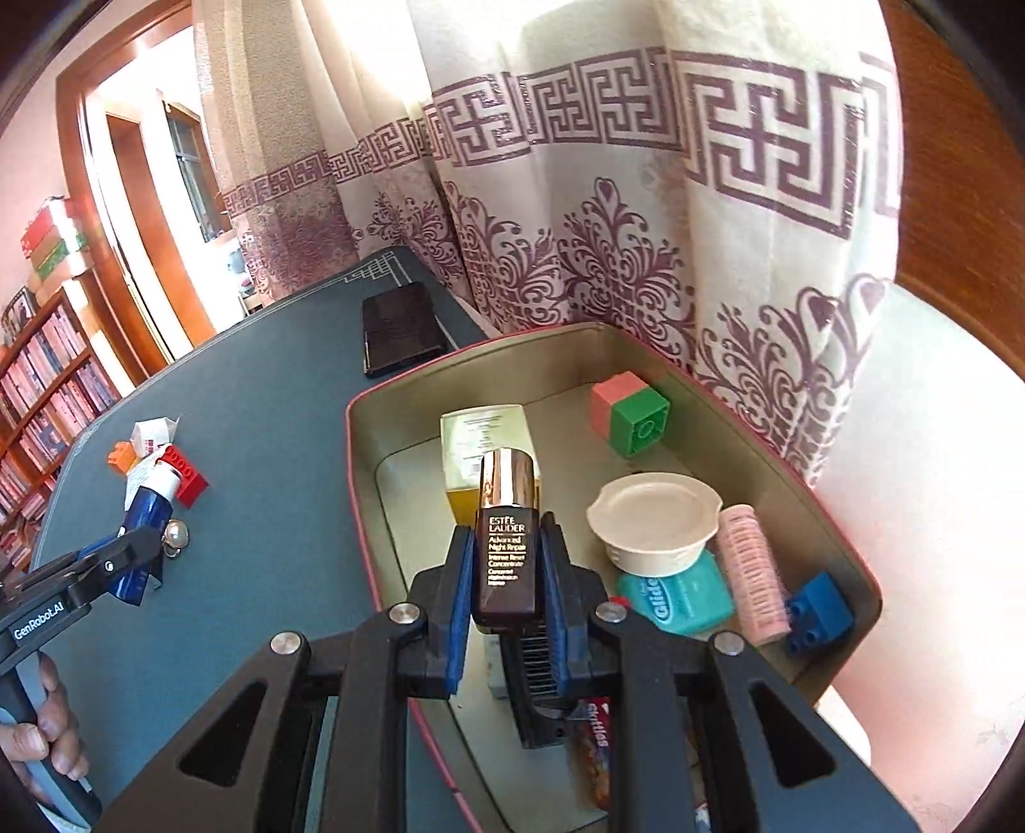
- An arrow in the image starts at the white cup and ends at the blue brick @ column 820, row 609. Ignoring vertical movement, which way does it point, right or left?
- Right.
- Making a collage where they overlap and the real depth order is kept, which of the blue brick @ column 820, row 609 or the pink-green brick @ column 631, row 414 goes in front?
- The blue brick.
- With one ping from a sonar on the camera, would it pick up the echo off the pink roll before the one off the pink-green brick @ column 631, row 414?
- Yes.
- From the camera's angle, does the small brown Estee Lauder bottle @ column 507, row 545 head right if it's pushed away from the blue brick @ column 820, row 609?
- No.
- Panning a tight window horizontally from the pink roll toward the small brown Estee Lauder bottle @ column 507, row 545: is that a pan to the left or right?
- Left.
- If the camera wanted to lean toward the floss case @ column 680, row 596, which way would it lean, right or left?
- Right.
